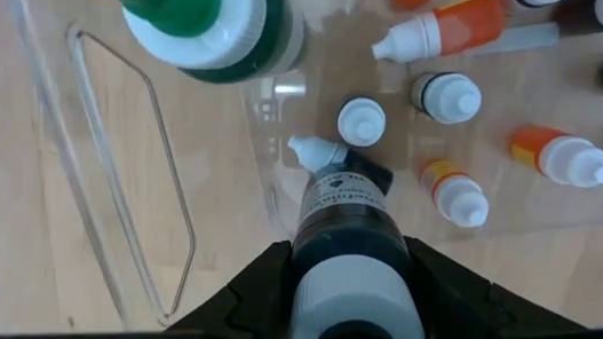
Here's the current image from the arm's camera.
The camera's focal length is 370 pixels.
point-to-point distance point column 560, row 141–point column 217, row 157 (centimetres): 14
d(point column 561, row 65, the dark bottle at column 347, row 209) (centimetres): 13
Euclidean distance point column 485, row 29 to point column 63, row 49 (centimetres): 18
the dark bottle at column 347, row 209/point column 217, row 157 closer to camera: dark bottle at column 347, row 209
